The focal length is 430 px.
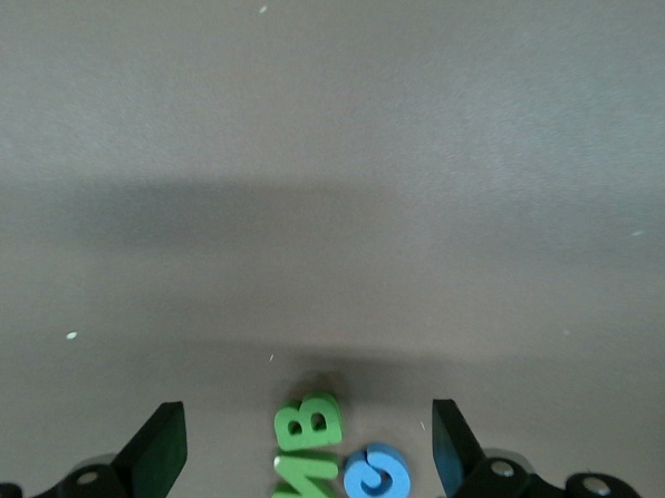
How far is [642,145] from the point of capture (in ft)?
0.591

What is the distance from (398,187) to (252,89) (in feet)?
0.252

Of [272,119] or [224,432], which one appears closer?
[272,119]

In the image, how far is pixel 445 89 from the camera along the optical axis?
0.599ft

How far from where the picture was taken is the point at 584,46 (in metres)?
0.176

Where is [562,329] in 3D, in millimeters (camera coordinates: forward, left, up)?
(195, -105, -37)

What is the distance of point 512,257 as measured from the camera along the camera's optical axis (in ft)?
0.627

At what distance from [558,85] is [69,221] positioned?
0.747ft

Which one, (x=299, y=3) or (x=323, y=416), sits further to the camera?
(x=323, y=416)

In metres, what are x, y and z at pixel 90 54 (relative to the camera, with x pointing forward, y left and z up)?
(0.191, 0.107, 0.087)

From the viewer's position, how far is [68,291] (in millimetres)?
211

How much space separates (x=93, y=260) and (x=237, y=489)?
0.449ft

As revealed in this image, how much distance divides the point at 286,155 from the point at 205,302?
0.259 ft

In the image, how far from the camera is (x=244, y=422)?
0.215m

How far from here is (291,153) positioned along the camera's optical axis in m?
0.191

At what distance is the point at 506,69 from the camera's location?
180mm

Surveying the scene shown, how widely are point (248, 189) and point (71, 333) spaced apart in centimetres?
11.6

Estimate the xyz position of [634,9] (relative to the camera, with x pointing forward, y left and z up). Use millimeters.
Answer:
(172, -122, 97)

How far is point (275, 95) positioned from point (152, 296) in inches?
4.36

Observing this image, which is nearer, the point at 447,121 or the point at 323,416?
the point at 447,121

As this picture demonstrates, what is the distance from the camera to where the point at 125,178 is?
199mm
